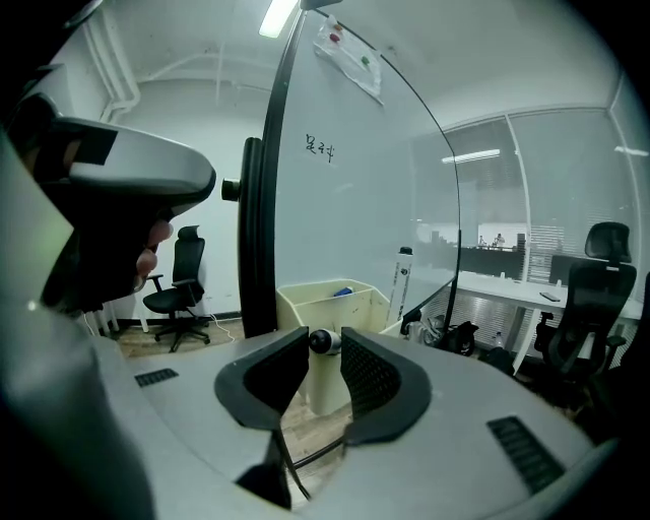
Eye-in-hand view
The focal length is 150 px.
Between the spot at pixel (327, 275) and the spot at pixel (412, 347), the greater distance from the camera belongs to the spot at pixel (327, 275).
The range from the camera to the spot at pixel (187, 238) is 1.332 m.
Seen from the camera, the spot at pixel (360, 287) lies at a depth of 0.212 m.
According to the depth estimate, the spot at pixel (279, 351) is 0.074 m from the camera.
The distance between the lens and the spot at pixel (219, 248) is 1.664 m.
